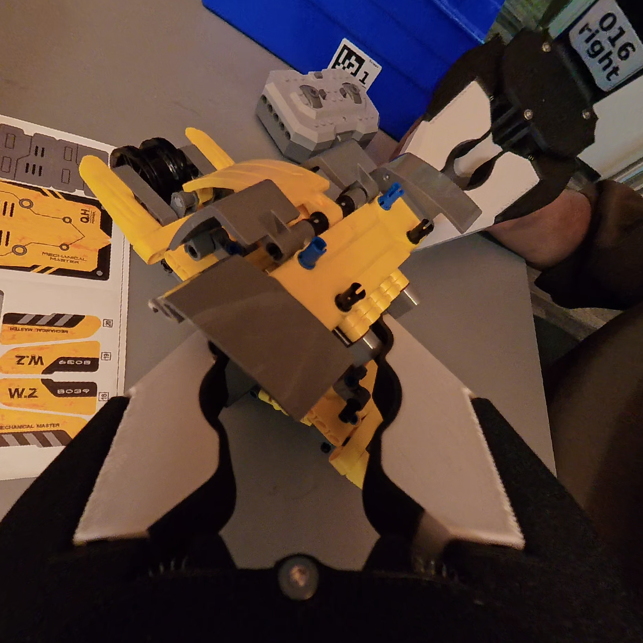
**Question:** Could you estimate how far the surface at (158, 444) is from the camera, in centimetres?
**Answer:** Maybe 7.4 centimetres.

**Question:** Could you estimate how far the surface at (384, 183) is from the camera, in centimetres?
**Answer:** Maybe 14.9 centimetres.

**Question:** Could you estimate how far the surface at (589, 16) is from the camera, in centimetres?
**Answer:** Maybe 20.5 centimetres.

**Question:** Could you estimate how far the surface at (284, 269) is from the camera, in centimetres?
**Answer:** Maybe 10.3 centimetres.

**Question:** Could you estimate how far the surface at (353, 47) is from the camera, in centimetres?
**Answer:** Maybe 32.2 centimetres.

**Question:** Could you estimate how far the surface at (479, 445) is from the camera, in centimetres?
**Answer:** Maybe 7.8 centimetres.

